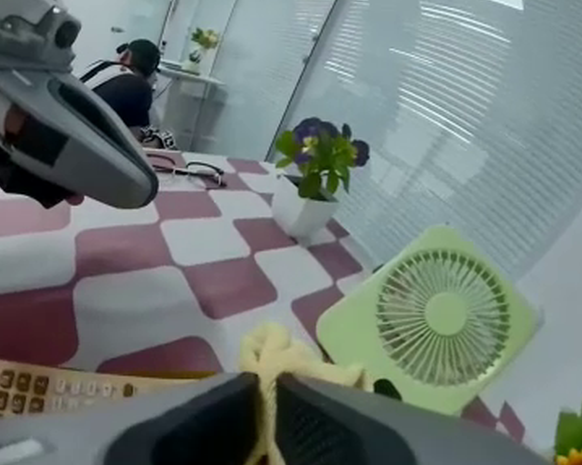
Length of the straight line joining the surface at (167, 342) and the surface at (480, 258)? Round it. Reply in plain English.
Going straight from the surface at (167, 342) to the surface at (480, 258) covers 26 cm.
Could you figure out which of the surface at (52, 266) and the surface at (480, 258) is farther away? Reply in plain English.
Checking the surface at (52, 266) against the surface at (480, 258), the farther from the camera turns out to be the surface at (480, 258).
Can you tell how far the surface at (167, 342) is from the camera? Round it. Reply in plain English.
The z-distance from the camera to the surface at (167, 342) is 15 cm.
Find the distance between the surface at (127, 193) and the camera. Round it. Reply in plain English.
The camera depth at the surface at (127, 193) is 11 cm.
